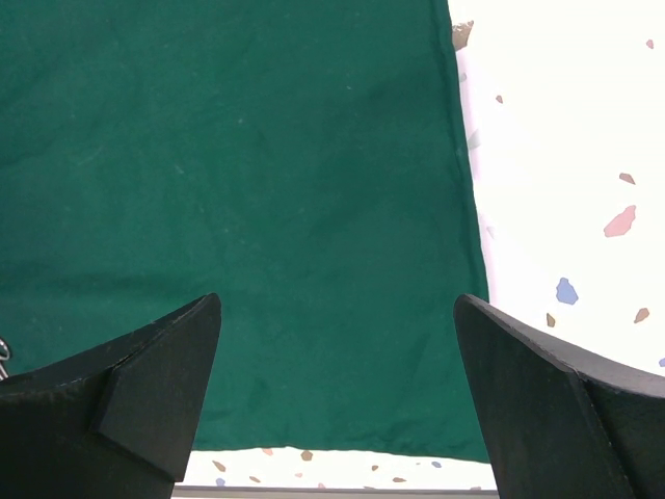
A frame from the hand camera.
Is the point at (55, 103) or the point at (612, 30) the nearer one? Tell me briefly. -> It looks like the point at (612, 30) is nearer.
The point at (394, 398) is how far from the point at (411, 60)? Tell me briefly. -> My estimate is 0.243 meters.
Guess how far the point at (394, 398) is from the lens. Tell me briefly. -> Looks like 0.325 meters.
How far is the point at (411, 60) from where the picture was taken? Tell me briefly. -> That's 0.224 meters.
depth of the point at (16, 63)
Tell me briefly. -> 0.271 meters.
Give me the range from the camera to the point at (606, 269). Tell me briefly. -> Looks like 0.254 meters.
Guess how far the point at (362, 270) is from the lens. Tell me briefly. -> About 0.283 meters from the camera.
